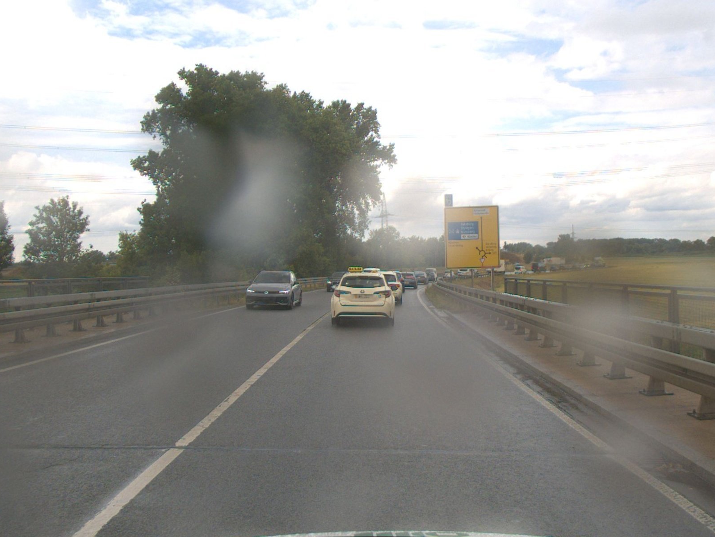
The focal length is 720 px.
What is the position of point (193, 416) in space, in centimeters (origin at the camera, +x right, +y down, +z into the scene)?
(-172, 148, 762)

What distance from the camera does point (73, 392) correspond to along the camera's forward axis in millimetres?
9164

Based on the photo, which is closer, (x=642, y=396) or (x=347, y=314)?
(x=642, y=396)

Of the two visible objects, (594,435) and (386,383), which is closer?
(594,435)

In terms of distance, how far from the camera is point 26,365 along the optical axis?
11.5 meters

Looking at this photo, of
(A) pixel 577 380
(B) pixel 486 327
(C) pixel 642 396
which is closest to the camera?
(C) pixel 642 396

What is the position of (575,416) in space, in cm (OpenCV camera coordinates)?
(236, 152, 775)

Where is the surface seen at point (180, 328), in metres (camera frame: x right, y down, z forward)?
(-4.58, 1.48, 18.76)

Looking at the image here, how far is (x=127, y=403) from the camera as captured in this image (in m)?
8.32

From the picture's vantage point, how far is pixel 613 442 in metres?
6.69

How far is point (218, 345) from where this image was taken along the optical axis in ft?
49.0

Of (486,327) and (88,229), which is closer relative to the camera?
(486,327)

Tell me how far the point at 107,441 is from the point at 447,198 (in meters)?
49.1

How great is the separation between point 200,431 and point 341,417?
4.96 feet

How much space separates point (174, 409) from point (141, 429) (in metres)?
1.01

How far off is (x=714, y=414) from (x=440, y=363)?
5517 mm

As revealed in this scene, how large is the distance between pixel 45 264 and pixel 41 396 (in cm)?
5377

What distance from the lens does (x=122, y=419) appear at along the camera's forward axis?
24.8ft

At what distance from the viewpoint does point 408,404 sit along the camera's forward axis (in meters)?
8.32

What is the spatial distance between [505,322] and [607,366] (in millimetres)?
8295

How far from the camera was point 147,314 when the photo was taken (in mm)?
23005

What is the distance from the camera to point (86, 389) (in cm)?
943

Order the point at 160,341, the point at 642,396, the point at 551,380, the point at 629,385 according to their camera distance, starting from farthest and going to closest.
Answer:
the point at 160,341 > the point at 551,380 > the point at 629,385 > the point at 642,396
